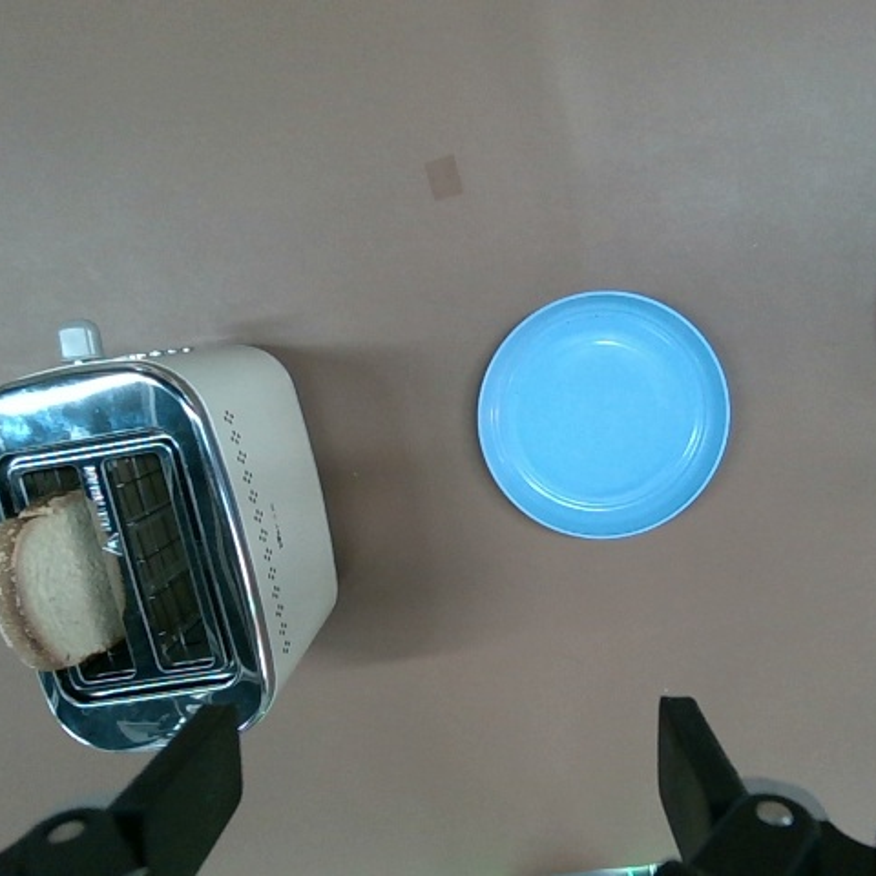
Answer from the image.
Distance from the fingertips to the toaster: 30.9cm.
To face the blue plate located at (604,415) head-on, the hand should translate 9.6cm to the right and 5.0cm up.
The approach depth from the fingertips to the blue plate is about 41.9cm.
